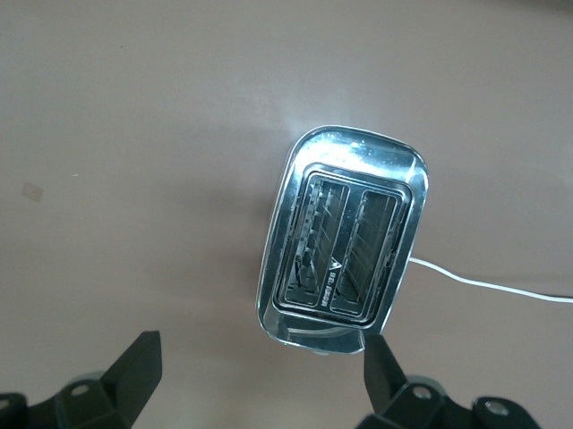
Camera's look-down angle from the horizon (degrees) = 80
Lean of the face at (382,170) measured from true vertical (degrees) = 87
